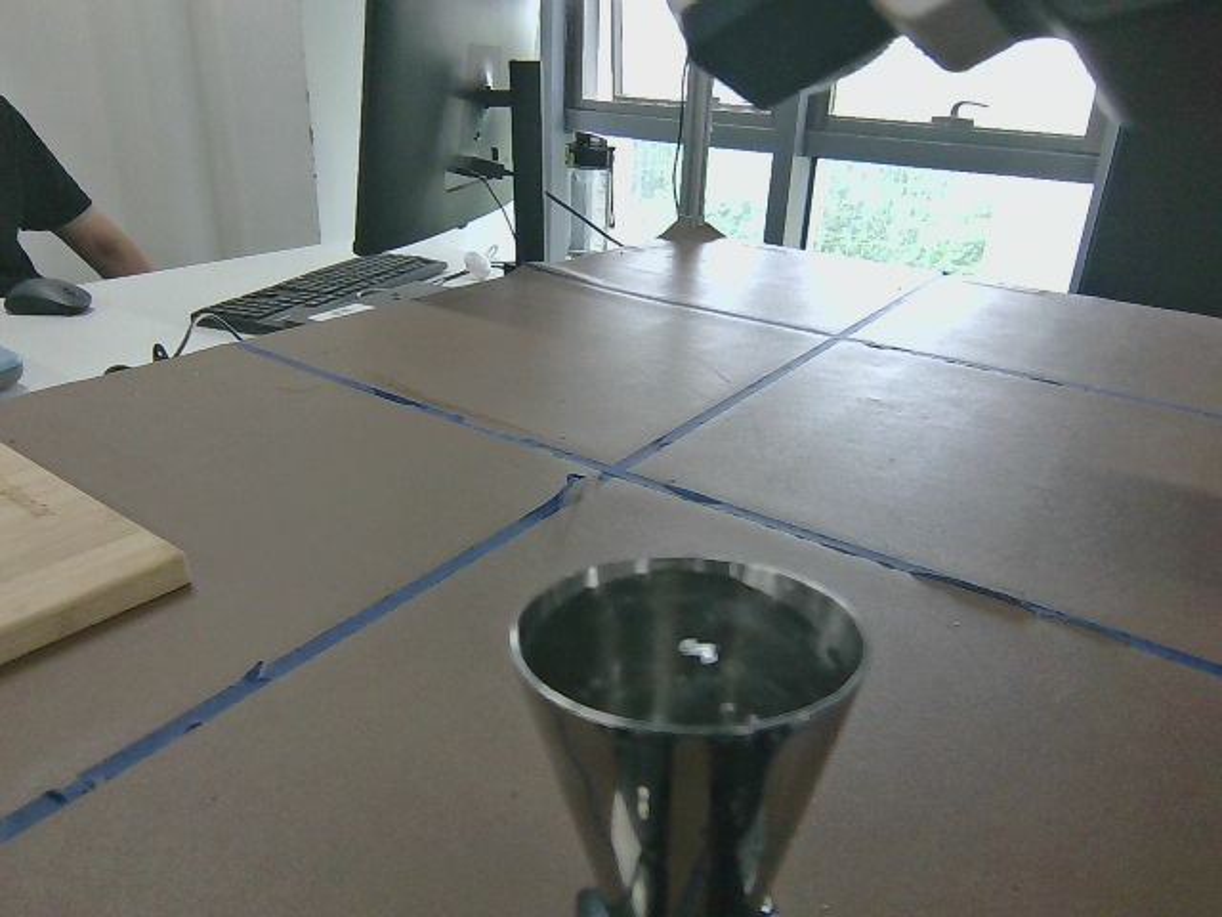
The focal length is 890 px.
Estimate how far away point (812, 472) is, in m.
0.581
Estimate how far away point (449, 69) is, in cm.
101.8
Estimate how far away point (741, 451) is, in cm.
60.8
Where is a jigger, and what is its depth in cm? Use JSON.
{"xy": [694, 682], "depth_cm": 13.9}
